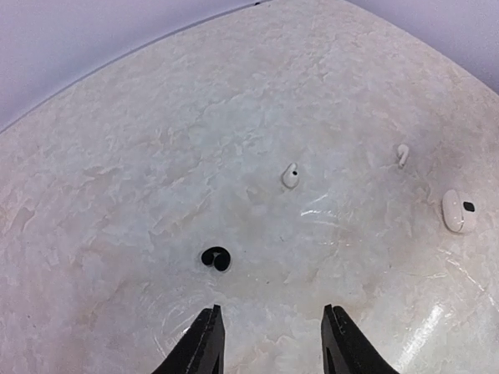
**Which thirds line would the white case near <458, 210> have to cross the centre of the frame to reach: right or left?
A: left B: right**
A: left

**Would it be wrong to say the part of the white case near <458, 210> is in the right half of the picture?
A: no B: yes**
A: no

